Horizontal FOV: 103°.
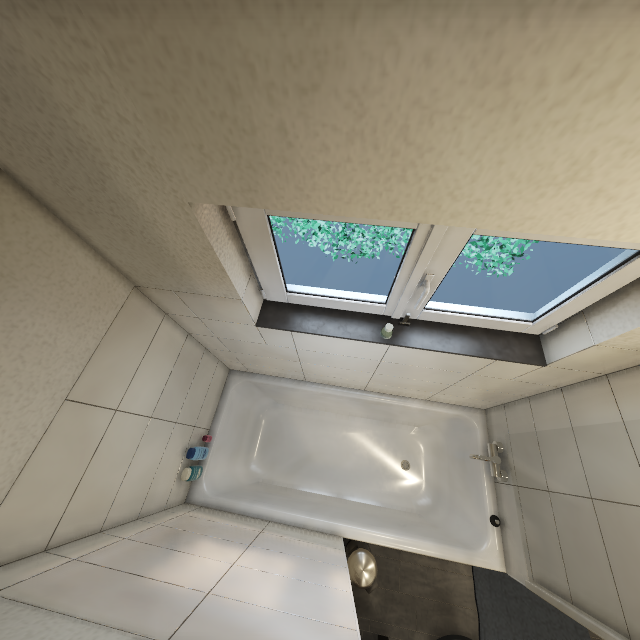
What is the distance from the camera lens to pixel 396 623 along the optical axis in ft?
4.938

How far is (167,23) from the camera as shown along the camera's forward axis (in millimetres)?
302

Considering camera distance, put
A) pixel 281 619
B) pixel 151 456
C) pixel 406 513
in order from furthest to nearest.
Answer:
pixel 406 513 → pixel 151 456 → pixel 281 619

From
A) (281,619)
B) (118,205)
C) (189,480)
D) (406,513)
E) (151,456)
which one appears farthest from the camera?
(406,513)

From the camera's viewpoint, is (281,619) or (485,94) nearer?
(485,94)

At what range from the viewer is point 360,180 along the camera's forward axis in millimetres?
432

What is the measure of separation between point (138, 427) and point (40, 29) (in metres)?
1.121

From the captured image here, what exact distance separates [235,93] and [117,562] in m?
1.188

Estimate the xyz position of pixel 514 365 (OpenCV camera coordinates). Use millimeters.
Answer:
(748, 175, 975)

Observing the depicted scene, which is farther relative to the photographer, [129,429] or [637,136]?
[129,429]

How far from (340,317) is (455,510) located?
149.1 centimetres

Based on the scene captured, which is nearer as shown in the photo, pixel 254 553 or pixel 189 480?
pixel 254 553

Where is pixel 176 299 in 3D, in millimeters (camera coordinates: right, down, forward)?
(-538, -77, 949)

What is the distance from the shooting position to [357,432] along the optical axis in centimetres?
191.8

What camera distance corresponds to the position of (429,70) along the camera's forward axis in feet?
0.985

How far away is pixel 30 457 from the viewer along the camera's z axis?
0.659 m

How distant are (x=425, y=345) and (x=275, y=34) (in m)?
0.923

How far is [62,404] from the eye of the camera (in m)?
0.720

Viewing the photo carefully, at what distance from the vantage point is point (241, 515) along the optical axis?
4.610 ft

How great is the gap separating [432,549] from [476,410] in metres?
0.795

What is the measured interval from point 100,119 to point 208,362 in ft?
4.123

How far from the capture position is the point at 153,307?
1010mm

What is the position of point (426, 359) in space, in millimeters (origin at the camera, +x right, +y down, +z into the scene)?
(447, 166, 1063)
